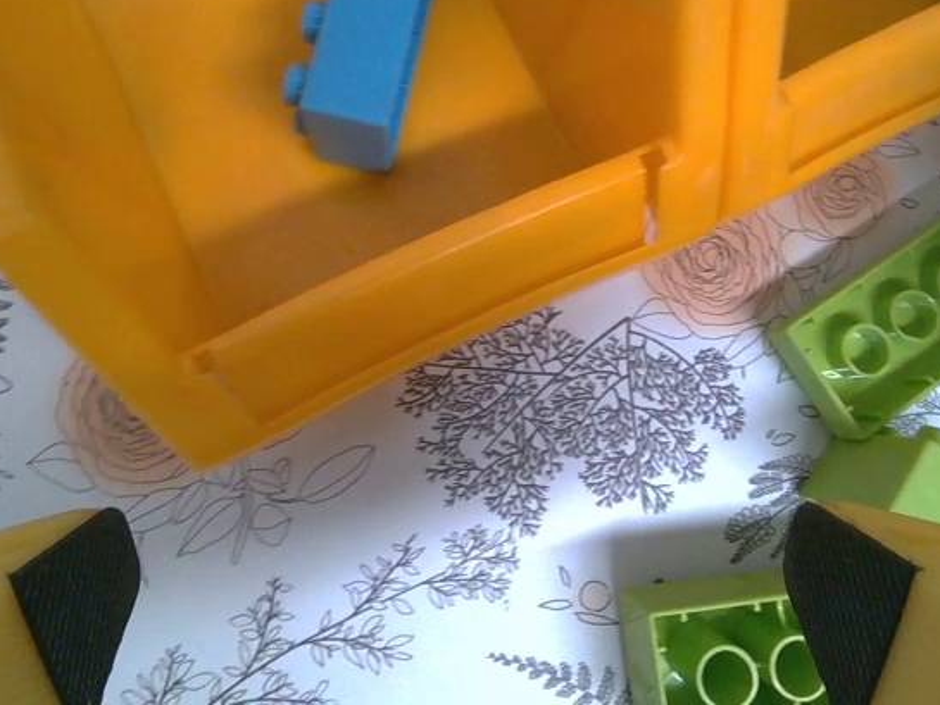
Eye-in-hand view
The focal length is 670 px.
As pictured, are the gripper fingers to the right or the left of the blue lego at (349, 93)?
Right
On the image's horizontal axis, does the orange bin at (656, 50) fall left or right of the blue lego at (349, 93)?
Right
